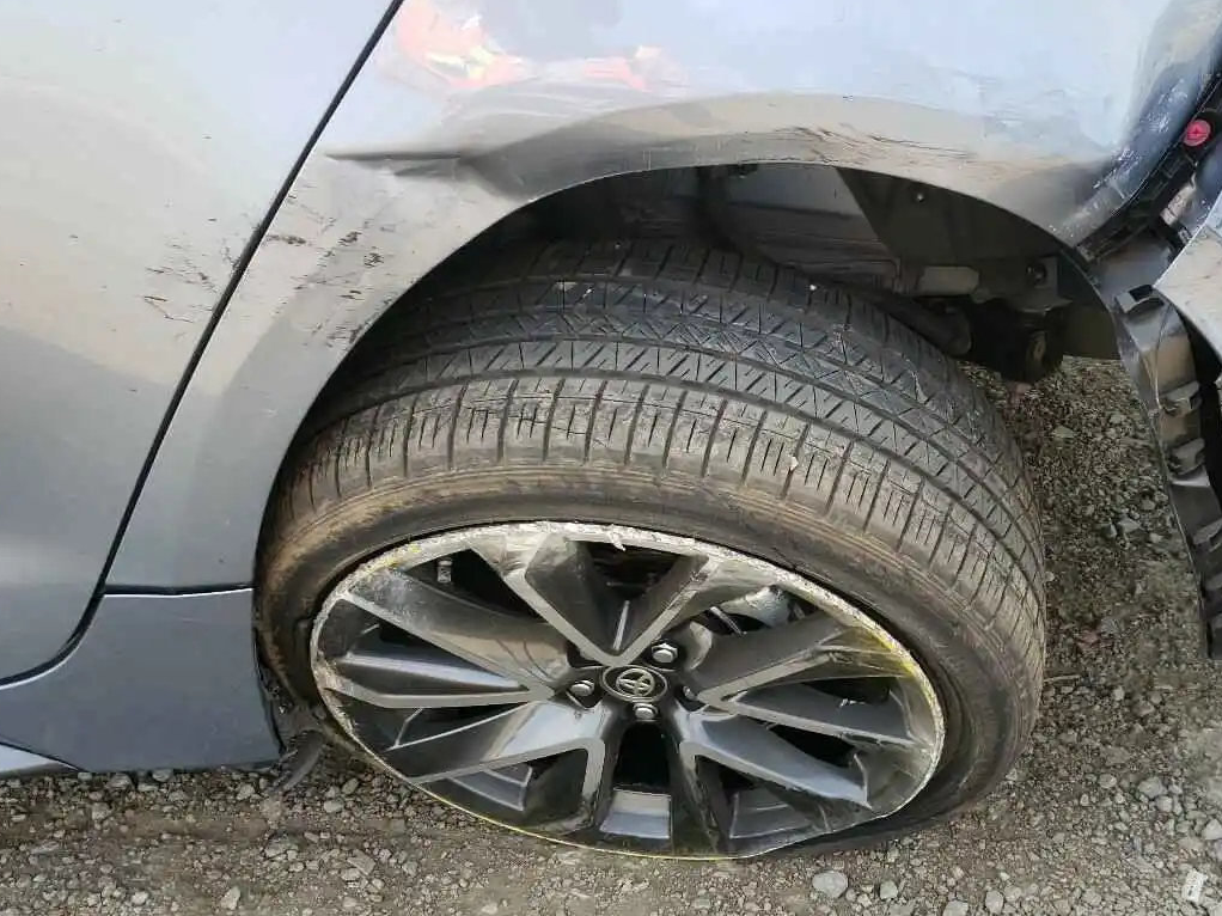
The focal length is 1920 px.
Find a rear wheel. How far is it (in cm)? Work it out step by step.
Location: (661, 561)
Edges: (277, 504), (1040, 618)
Apparent size = √((1040 − 277)² + (618 − 504)²) = 771 px
Real size ≈ 58.9 cm
Distance = focal length × real size ÷ apparent size = 1920 × 58.9 ÷ 771 = 146.7 cm
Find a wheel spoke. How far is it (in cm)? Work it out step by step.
Location: (501, 740)
Edges: (389, 756), (618, 724)
Apparent size = √((618 − 389)² + (756 − 724)²) = 231 px
Real size ≈ 19.7 cm
Distance = focal length × real size ÷ apparent size = 1920 × 19.7 ÷ 231 = 163.7 cm
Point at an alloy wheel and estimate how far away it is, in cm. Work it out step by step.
Location: (625, 689)
Edges: (316, 637), (941, 740)
Apparent size = √((941 − 316)² + (740 − 637)²) = 633 px
Real size ≈ 52.1 cm
Distance = focal length × real size ÷ apparent size = 1920 × 52.1 ÷ 633 = 158.0 cm
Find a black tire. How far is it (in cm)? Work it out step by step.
Location: (690, 462)
Edges: (335, 386), (1034, 536)
Apparent size = √((1034 − 335)² + (536 − 386)²) = 715 px
Real size ≈ 52.8 cm
Distance = focal length × real size ÷ apparent size = 1920 × 52.8 ÷ 715 = 141.8 cm
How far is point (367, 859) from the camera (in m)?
1.77
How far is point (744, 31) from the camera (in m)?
1.20
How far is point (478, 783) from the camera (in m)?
1.70
